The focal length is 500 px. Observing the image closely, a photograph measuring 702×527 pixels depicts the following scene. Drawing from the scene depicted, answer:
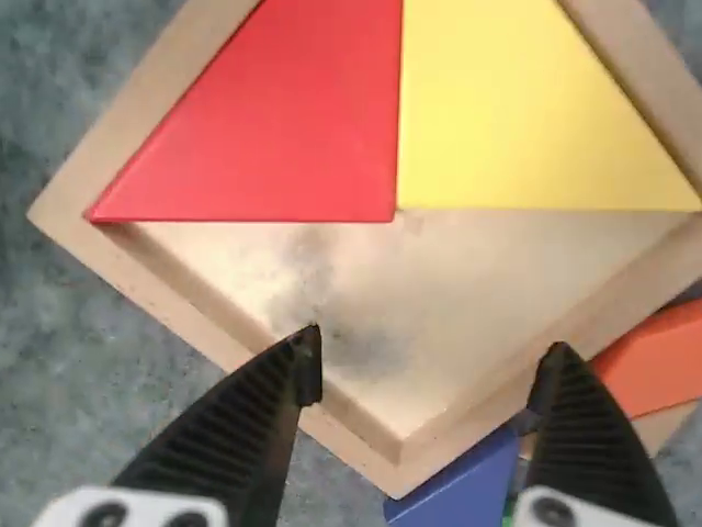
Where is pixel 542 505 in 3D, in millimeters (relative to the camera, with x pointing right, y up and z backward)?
(28, -36, -72)

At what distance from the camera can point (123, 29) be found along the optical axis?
0.11m

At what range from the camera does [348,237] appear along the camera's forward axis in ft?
0.39

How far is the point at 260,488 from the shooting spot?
82 millimetres

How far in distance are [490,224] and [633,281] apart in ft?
0.12

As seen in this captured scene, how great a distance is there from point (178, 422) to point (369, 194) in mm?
58

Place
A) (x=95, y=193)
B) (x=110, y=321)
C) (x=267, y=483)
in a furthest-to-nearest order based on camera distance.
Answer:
1. (x=110, y=321)
2. (x=95, y=193)
3. (x=267, y=483)

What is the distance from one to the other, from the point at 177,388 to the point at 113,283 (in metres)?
0.04

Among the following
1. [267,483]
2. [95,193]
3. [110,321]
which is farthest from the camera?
[110,321]

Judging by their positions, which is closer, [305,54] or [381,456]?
[305,54]

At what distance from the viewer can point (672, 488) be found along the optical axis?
0.15 metres

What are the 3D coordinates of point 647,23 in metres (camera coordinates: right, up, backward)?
(0.059, 0.046, -0.097)

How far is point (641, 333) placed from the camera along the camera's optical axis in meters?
0.13

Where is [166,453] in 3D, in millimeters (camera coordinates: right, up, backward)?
(-30, -33, -83)

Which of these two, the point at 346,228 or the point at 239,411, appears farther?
the point at 346,228

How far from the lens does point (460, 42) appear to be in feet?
0.32

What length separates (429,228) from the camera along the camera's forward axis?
0.393ft

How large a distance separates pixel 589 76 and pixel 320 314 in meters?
0.08

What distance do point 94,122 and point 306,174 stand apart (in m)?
0.05

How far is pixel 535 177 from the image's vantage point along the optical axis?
10.6 cm

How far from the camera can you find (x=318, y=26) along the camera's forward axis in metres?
0.10

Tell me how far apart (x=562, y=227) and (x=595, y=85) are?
3.4 centimetres

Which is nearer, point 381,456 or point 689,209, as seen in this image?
point 689,209
